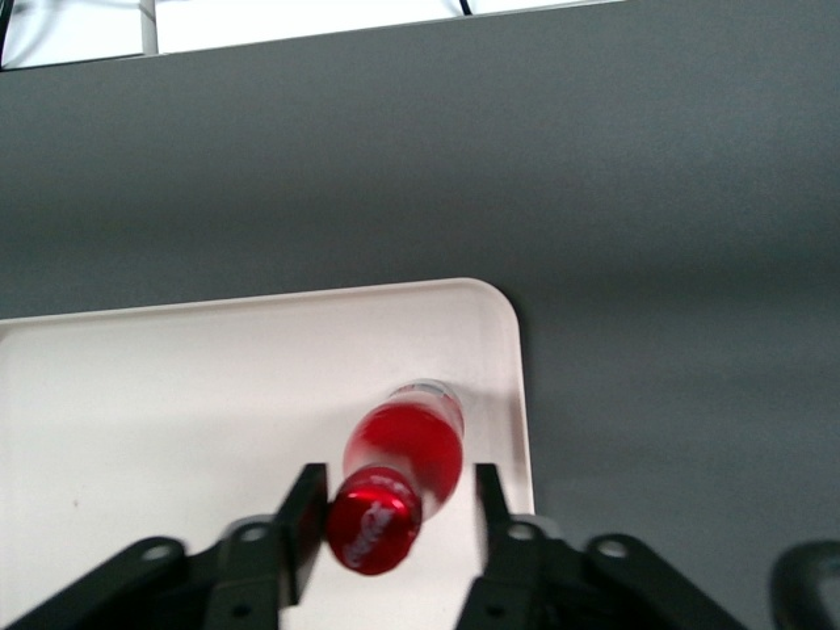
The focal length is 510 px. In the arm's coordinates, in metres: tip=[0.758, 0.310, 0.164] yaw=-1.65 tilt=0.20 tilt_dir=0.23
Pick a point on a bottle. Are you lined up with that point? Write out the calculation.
Bottle: at (403, 453)
Going straight down, the gripper lands at: (394, 489)
Gap right in the image ≈ 0.000 m
Gap up in the image ≈ 0.005 m
Image right, in the arm's axes = (cos(yaw), sin(yaw)) = (cos(-1.65), sin(-1.65)) = (-0.079, -0.997)
Image up, in the arm's axes = (-sin(yaw), cos(yaw)) = (0.997, -0.079)
Move = gap right · image right + gap up · image up = 0.000 · (-0.079, -0.997) + 0.005 · (0.997, -0.079) = (0.005, 0.000) m
New position = tip + move = (0.758, 0.310) + (0.005, 0.000) = (0.763, 0.310) m
Length of the move = √(0.005² + 0.000²) = 0.005 m
Lined up (within 0.02 m)? 0.005 < 0.02, so yes
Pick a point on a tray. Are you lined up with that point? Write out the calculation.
Tray: at (159, 420)
Going straight down, the gripper lands at: (394, 489)
Gap right in the image ≈ -0.183 m
Gap up in the image ≈ -0.004 m
Image right, in the arm's axes = (cos(yaw), sin(yaw)) = (cos(-1.65), sin(-1.65)) = (-0.079, -0.997)
Image up, in the arm's axes = (-sin(yaw), cos(yaw)) = (0.997, -0.079)
Move = gap right · image right + gap up · image up = -0.183 · (-0.079, -0.997) + (-0.004) · (0.997, -0.079) = (0.010, 0.183) m
New position = tip + move = (0.758, 0.310) + (0.010, 0.183) = (0.768, 0.493) m
Length of the move = √(0.010² + 0.183²) = 0.183 m
Lined up (within 0.02 m)? 0.183 ≥ 0.02, so no
